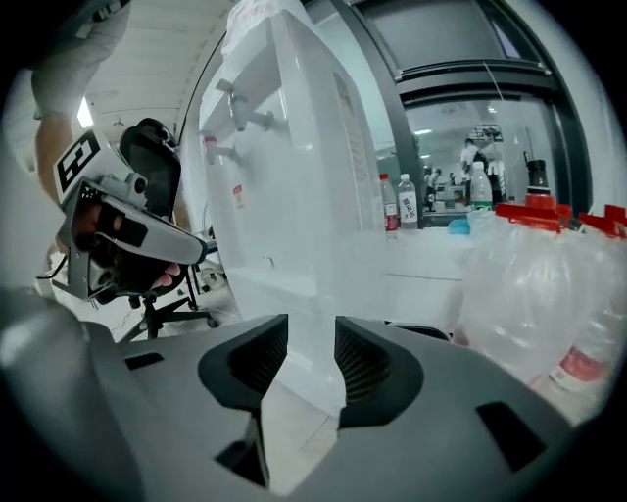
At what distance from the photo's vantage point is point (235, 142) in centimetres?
21.8

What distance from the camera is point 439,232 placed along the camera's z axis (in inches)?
18.11

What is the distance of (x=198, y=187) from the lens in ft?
6.39

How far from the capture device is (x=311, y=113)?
103 mm

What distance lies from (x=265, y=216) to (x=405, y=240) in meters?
0.46

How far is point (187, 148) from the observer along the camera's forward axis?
172.3cm

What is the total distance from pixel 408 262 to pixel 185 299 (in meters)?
1.32

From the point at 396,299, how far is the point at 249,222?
0.47 metres

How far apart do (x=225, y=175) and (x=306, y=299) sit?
277mm

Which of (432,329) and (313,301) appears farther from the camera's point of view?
(432,329)

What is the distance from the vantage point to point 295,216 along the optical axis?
0.581 ft

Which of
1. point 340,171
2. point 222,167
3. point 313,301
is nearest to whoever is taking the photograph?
point 340,171

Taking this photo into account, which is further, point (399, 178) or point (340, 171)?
point (399, 178)

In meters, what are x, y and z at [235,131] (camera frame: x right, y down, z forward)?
(-0.137, -0.206, 0.210)

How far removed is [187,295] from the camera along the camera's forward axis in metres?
1.11

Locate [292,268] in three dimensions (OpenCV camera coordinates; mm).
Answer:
(-28, 31, 207)

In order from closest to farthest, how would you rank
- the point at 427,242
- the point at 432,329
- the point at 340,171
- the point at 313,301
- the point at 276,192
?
the point at 340,171, the point at 313,301, the point at 276,192, the point at 432,329, the point at 427,242

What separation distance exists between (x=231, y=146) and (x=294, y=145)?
0.19 m

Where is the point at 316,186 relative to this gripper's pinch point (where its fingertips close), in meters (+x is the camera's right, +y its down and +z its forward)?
(0.011, -0.104, 0.014)

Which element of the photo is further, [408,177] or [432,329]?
[408,177]

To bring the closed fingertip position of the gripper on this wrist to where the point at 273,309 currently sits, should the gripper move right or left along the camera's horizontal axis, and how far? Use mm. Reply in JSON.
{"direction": "left", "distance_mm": 53}

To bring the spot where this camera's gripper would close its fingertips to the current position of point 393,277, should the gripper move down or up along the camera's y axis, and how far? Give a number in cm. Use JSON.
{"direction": "down", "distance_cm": 4.5}

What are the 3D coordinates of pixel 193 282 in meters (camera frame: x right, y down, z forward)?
(-1.077, 0.332, 1.118)

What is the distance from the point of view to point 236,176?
0.779ft

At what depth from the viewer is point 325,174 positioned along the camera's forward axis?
0.379 feet

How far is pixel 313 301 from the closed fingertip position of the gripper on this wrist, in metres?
0.05

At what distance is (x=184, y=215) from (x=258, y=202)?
340.6 centimetres
